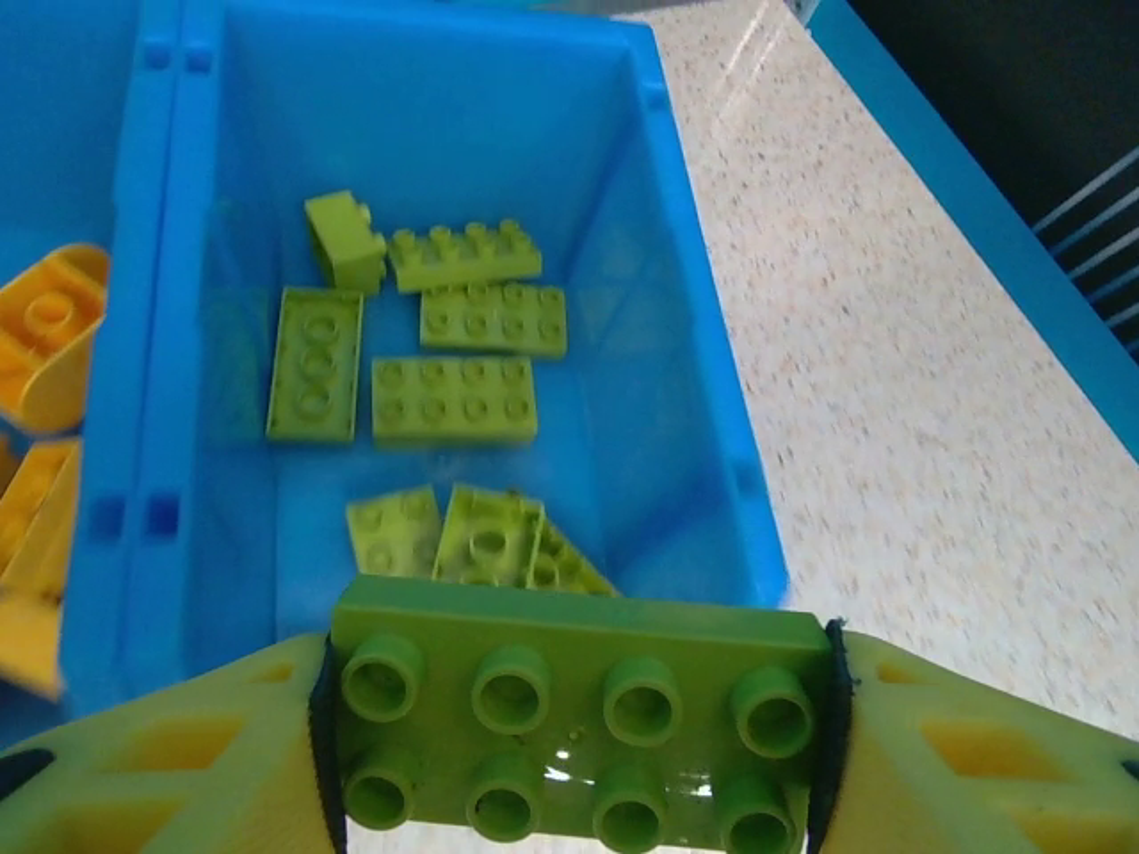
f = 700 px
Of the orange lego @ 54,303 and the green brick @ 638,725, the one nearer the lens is the green brick.
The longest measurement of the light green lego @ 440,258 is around 6.0 cm.
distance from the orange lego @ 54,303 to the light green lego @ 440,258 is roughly 13.6 cm
